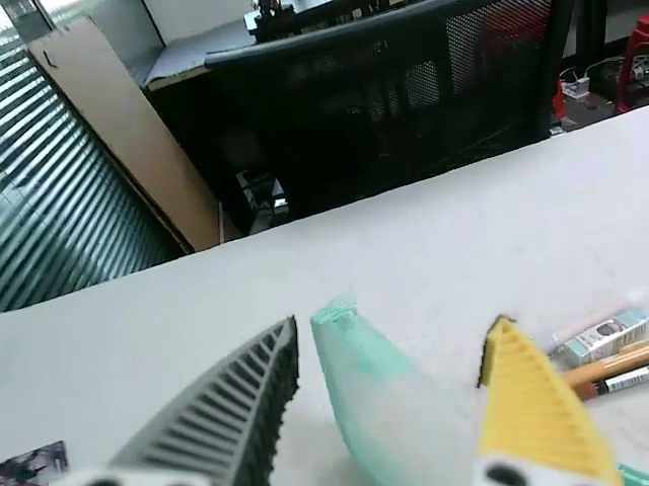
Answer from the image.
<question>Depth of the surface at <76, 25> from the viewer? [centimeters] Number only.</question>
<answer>103.7</answer>
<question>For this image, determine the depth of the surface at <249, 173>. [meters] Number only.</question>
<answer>1.652</answer>
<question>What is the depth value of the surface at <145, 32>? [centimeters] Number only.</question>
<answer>155.6</answer>
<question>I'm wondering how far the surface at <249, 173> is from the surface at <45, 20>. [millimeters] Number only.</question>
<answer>774</answer>
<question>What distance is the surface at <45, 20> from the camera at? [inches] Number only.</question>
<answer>39.2</answer>
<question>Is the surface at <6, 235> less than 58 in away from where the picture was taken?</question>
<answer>Yes.</answer>
